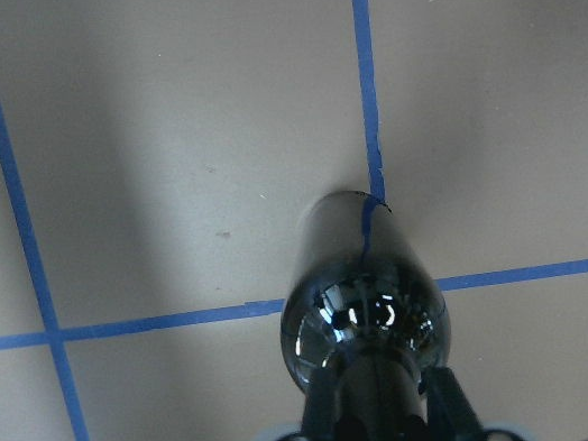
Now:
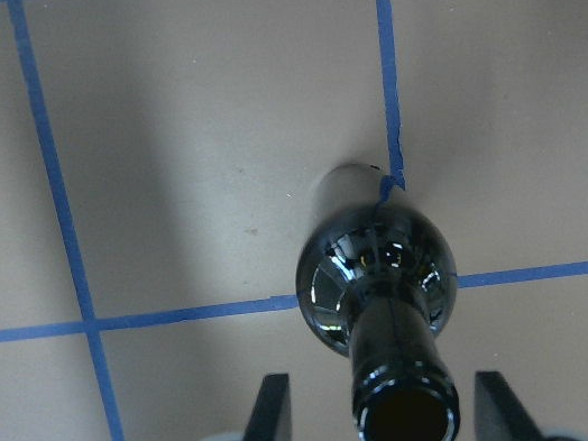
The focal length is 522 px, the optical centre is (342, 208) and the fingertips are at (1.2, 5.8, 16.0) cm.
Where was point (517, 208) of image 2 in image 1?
[505, 208]
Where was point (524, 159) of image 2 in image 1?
[510, 158]
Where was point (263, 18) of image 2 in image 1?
[232, 10]
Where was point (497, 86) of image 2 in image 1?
[481, 82]
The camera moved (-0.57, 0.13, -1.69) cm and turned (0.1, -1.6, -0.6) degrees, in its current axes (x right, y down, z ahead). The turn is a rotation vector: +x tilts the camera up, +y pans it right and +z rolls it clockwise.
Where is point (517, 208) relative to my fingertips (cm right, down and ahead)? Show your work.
Match in image 1: (505, 208)
Lens distortion: small
With the camera's turn undone = (505, 208) rotated by (-0.1, 1.6, 0.6) degrees = (521, 211)
Shift in x = 521 − 517 = 4 px, too small to triangulate
Depth by eye ≈ 37.9 cm
Right of the camera = (x − centre x) × depth ÷ focal length = (517 − 342) × 37.9 ÷ 522 = 12.7 cm
Down from the camera = (y − centre y) × depth ÷ focal length = (208 − 208) × 37.9 ÷ 522 = 0.0 cm
Offset = (right, down, depth) − fingertips = (12.7, 0.0, 37.9) − (1.2, 5.8, 16.0) = (11.5, -5.8, 21.9) cm
Between the fingers? no
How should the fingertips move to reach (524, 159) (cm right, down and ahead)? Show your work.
Match in image 1: (510, 158)
Lens distortion: small
With the camera's turn undone = (510, 158) rotated by (-0.1, 1.6, 0.6) degrees = (527, 160)
Shift in x = 527 − 524 = 3 px, too small to triangulate
Depth by eye ≈ 37.1 cm
Right of the camera = (x − centre x) × depth ÷ focal length = (524 − 342) × 37.1 ÷ 522 = 12.9 cm
Down from the camera = (y − centre y) × depth ÷ focal length = (159 − 208) × 37.1 ÷ 522 = -3.5 cm
Offset = (right, down, depth) − fingertips = (12.9, -3.5, 37.1) − (1.2, 5.8, 16.0) = (11.7, -9.3, 21.1) cm
Between the fingers? no
